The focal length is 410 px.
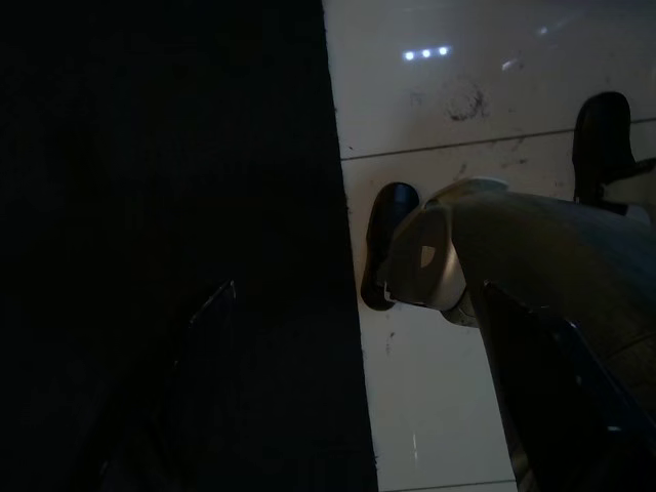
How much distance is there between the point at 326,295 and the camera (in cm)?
62.9

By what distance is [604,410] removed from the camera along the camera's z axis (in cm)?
6.6

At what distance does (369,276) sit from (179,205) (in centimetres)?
29.8

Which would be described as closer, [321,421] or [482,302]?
[482,302]

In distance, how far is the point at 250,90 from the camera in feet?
1.89

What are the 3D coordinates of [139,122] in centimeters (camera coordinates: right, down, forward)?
(-27.0, -17.9, 58.2)

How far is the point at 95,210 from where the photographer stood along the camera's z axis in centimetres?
60.4

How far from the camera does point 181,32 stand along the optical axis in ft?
1.84

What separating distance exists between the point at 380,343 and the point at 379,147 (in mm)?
300

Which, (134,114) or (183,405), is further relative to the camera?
(134,114)

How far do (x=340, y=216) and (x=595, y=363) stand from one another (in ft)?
1.78

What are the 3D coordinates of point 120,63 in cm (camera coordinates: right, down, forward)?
(-29.1, -25.8, 56.8)

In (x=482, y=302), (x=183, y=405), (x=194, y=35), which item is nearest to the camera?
(x=183, y=405)

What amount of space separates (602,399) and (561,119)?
0.63 metres

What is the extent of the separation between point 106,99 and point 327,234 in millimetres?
367

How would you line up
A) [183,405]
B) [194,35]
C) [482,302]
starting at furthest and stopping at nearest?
[194,35] → [482,302] → [183,405]

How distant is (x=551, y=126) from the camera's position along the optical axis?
58.6cm

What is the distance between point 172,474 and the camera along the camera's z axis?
0.07 m

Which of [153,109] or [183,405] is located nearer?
[183,405]

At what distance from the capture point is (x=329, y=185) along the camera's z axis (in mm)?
601

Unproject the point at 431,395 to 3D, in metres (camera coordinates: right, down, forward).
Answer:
(0.163, 0.236, 0.661)

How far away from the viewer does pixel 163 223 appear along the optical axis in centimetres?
60.8

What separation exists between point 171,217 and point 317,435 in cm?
41.5
